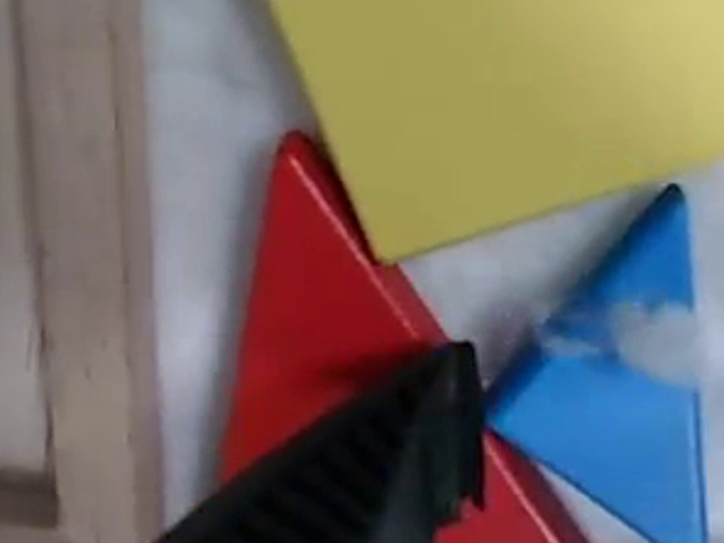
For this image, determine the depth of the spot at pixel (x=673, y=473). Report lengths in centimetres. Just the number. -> 12.5
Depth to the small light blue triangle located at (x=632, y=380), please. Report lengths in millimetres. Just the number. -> 122
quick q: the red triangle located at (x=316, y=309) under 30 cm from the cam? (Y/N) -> Y
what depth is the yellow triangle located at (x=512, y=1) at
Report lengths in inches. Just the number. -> 4.3
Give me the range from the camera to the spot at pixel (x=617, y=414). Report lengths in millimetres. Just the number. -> 123
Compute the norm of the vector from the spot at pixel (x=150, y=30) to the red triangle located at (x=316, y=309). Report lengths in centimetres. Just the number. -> 3.6
